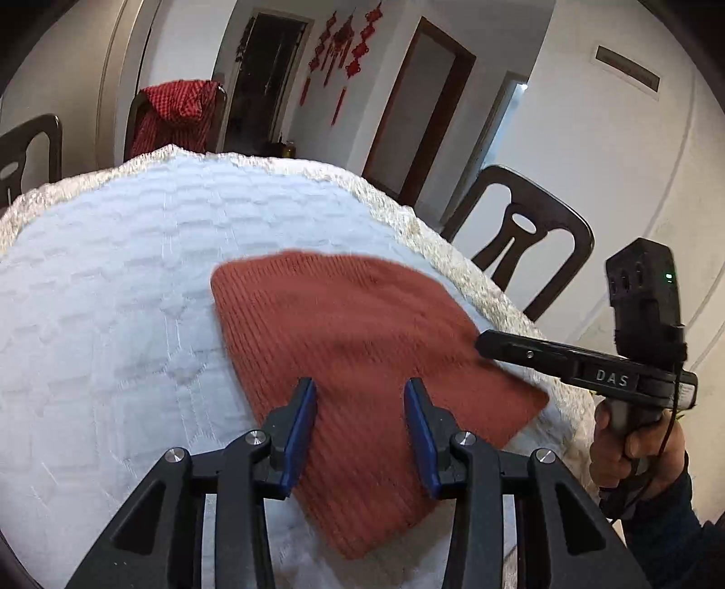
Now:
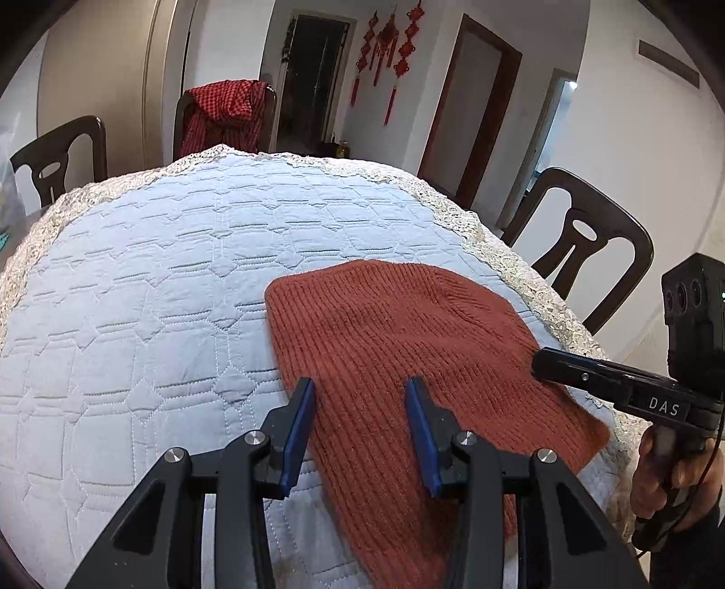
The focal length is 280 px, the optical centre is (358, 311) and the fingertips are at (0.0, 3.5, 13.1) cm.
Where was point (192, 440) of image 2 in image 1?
[150, 418]
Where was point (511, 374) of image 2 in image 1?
[446, 351]
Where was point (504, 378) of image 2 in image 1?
[438, 355]
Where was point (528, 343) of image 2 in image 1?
[462, 324]
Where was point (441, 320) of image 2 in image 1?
[370, 303]
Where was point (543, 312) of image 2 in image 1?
[475, 297]
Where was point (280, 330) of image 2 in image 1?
[224, 313]
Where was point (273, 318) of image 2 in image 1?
[216, 303]
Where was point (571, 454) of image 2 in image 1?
[511, 423]
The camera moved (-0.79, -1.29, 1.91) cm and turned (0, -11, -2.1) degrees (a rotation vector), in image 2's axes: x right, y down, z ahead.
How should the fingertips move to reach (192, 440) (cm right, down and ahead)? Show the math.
In image 1: (150, 418)
Lens distortion: too large to triangulate
Depth by eye ≈ 11.9 cm
Right of the camera ≈ -8.8 cm
Down from the camera ≈ 6.9 cm
From the fingertips = (right, down, depth) − fingertips = (-8.8, 6.9, 11.9) − (0.0, 3.5, 13.1) = (-8.8, 3.4, -1.2) cm
If I closed now, would that point be between the fingertips? no
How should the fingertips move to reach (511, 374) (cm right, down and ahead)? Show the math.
In image 1: (446, 351)
Lens distortion: too large to triangulate
Depth by eye ≈ 14.6 cm
Right of the camera ≈ 9.2 cm
Down from the camera ≈ 3.8 cm
From the fingertips = (right, down, depth) − fingertips = (9.2, 3.8, 14.6) − (0.0, 3.5, 13.1) = (9.2, 0.3, 1.5) cm
If I closed now, would that point be between the fingertips? no
